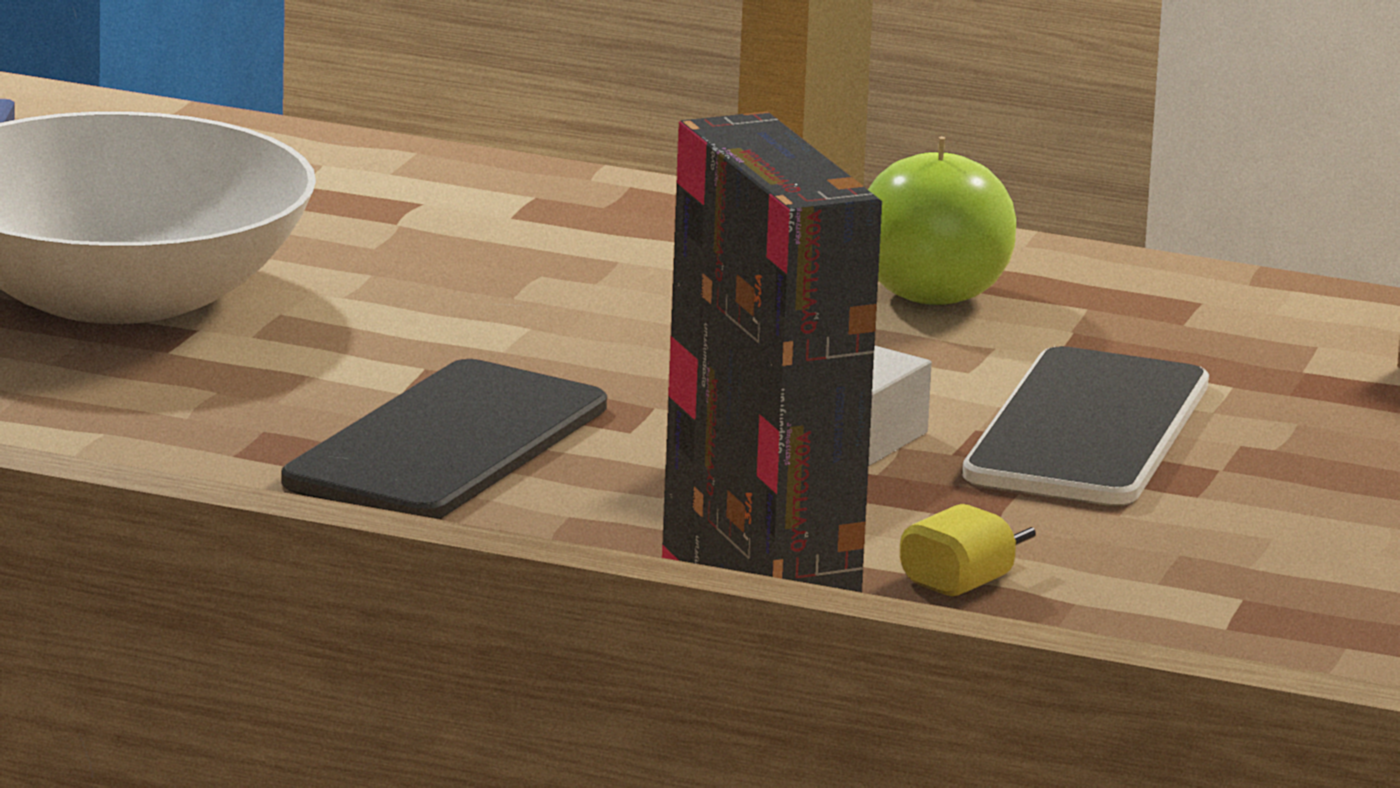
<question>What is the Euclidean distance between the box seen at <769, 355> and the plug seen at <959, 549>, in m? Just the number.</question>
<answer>0.15</answer>
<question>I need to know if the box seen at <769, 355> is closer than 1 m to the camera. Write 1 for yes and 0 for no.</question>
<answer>0</answer>
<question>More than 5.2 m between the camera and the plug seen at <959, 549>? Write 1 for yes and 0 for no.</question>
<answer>0</answer>
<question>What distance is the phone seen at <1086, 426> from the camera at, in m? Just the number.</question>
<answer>2.57</answer>
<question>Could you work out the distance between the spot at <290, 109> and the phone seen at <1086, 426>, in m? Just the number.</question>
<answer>2.94</answer>
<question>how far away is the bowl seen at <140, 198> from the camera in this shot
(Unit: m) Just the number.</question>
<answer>2.75</answer>
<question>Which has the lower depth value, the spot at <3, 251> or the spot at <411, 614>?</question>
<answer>spot at <411, 614></answer>
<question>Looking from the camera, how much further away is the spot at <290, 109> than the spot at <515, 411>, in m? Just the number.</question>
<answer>2.89</answer>
